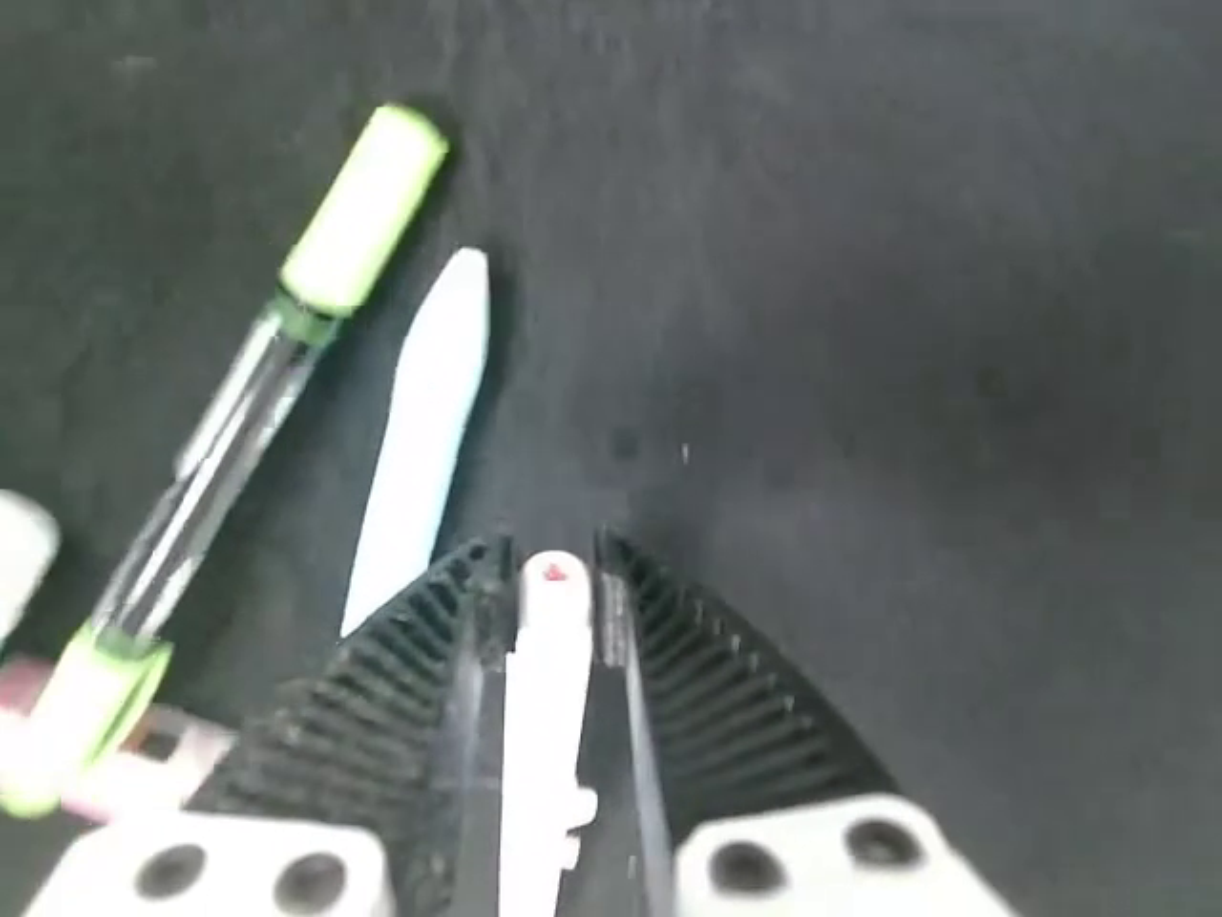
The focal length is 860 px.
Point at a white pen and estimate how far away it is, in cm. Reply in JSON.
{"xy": [545, 688], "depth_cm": 12.8}
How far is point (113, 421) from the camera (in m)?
0.14
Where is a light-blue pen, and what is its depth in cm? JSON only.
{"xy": [424, 430], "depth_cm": 13.3}
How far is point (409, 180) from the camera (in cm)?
11.6
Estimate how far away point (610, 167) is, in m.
0.12
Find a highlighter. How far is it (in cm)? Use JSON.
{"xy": [287, 383], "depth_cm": 13.1}
